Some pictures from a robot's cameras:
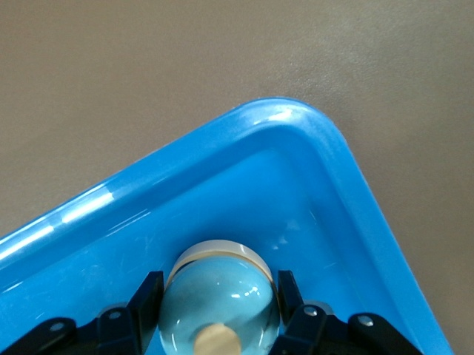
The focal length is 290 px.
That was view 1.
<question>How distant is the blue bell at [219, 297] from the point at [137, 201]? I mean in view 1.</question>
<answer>6.1cm</answer>
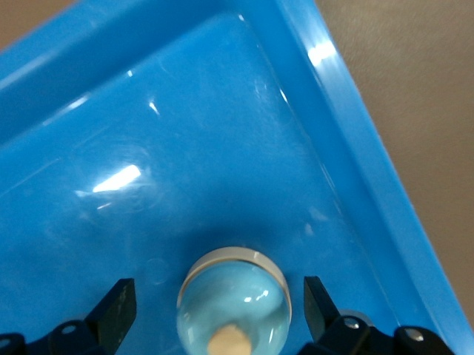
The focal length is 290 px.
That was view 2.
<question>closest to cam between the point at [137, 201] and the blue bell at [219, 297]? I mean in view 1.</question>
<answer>the blue bell at [219, 297]</answer>
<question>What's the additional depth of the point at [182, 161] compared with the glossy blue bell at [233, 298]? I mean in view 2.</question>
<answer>2.6cm</answer>
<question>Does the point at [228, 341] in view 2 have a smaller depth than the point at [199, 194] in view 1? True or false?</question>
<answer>true</answer>
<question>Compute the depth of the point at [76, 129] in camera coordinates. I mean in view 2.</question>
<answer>16.4cm</answer>
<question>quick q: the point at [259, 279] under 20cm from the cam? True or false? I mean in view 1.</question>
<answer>true</answer>
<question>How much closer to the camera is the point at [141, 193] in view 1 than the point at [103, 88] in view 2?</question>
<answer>2.5cm</answer>
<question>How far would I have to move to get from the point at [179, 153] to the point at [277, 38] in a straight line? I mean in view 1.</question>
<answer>8.8cm</answer>
